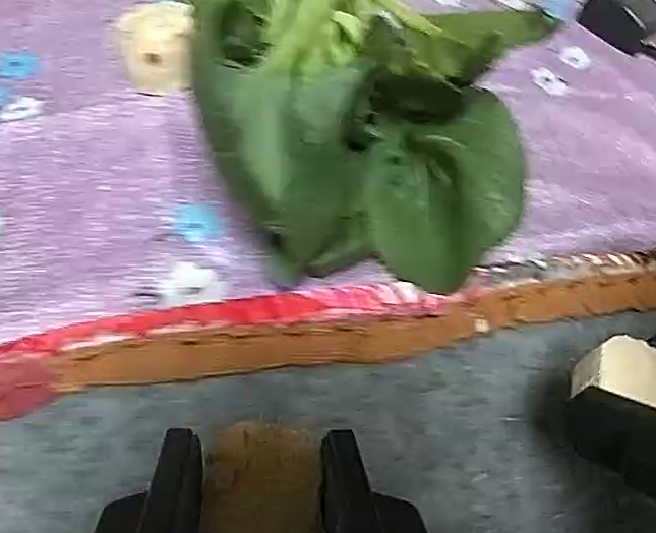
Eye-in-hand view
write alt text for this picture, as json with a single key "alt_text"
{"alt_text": "A bunch of leafy greens lying on a purple patterned cloth with a red and brown edge, above a grey surface, with black gripper fingers at the bottom."}

The spot at pixel column 264, row 501 is how far from the camera?
The depth of the spot at pixel column 264, row 501 is 0.112 meters.

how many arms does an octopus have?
eight

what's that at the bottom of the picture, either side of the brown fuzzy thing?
black gripper fingers

How far from the camera would you say the spot at pixel column 471, row 413 is?
From the viewpoint of this photo, the spot at pixel column 471, row 413 is 0.173 meters away.

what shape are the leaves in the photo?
They're broad and rounded, roughly oval.

So which is further, the point at column 547, row 269 or the spot at pixel column 639, row 21?
Of the point at column 547, row 269 and the spot at pixel column 639, row 21, the more remote from the camera is the spot at pixel column 639, row 21.

